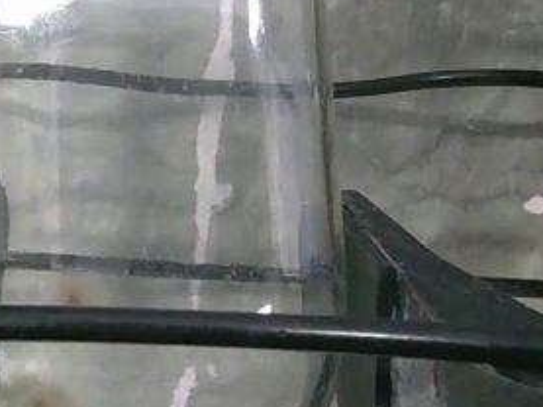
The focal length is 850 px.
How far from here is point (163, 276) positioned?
11.5 centimetres

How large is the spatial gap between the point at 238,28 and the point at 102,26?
0.74 inches

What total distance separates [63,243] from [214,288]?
21mm

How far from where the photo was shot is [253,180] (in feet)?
0.392

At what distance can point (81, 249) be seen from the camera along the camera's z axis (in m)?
0.114

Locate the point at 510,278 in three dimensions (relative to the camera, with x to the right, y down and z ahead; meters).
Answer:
(0.050, 0.015, 0.187)

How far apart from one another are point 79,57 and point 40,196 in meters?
0.020

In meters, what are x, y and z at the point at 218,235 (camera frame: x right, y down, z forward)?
(-0.008, 0.004, 0.118)

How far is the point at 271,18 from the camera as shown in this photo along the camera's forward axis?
0.392 ft

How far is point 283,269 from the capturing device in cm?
12.1

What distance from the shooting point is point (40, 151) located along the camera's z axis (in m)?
0.114

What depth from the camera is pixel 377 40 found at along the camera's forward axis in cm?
18.8

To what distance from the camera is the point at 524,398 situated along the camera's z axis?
6.7 centimetres

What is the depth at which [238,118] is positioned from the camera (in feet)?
0.389

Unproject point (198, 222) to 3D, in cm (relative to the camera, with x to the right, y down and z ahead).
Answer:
(-1.0, 0.2, 11.7)

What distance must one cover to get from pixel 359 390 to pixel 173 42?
0.189 feet
